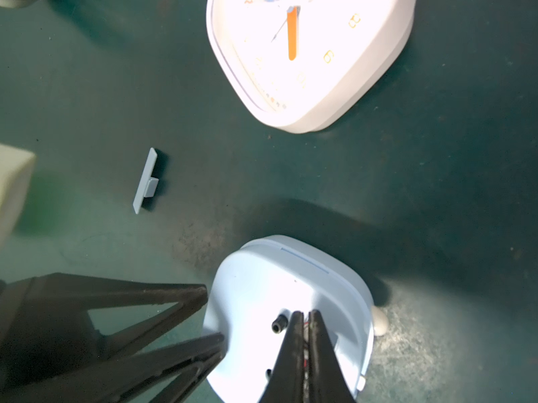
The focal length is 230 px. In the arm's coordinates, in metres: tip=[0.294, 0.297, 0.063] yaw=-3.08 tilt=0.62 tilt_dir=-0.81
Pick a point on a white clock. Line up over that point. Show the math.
White clock: at (303, 55)
Spot straight below the gripper: (310, 314)
Error right in the image ≈ -0.005 m
Error up in the image ≈ 0.114 m
Image right, in the arm's axes = (cos(yaw), sin(yaw)) = (cos(-3.08), sin(-3.08)) = (-0.998, -0.062)
Image up, in the arm's axes = (-sin(yaw), cos(yaw)) = (0.062, -0.998)
Move = error right · image right + error up · image up = -0.005 · (-0.998, -0.062) + 0.114 · (0.062, -0.998) = (0.012, -0.113) m
Target = tip + move = (0.294, 0.297) + (0.012, -0.113) = (0.306, 0.184) m
Length of the move = √(0.012² + (-0.113)²) = 0.114 m
Lined up already (within 0.02 m)? 0.114 ≥ 0.02, so no
